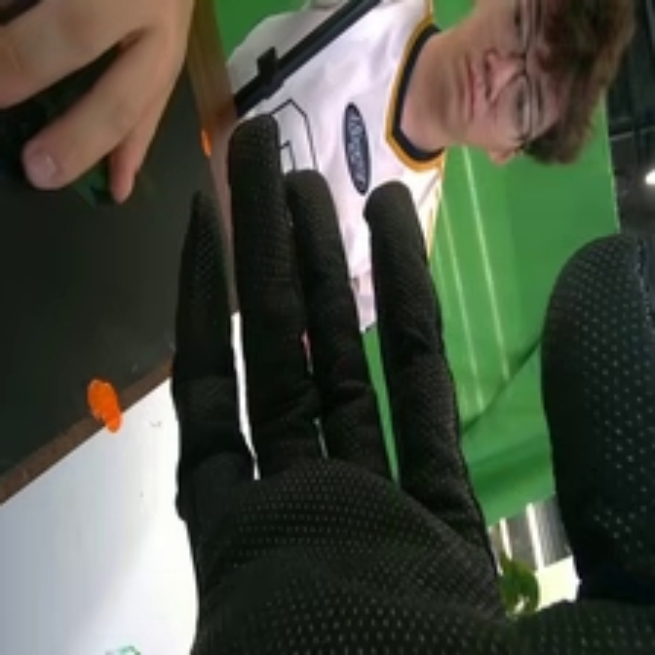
### Compute the depth of pixel [16, 475] in camera coordinates. [centimetres]
14.2 centimeters

### Find the distance between pixel [159, 568] and pixel [16, 475]. [centimetres]
8.1 centimeters

### Using depth, how far is pixel [542, 466] from pixel [77, 542]? [centimetres]
150.5 centimeters

### At what distance from the camera does pixel [159, 568] appear? [centimetres]
20.0 centimeters

### For this image, is the camera closer to pixel [86, 290] or not, when compared with pixel [77, 542]? True or false?
false

### Measured from the camera, is pixel [369, 59] farther than pixel [542, 466]? True or false?
false

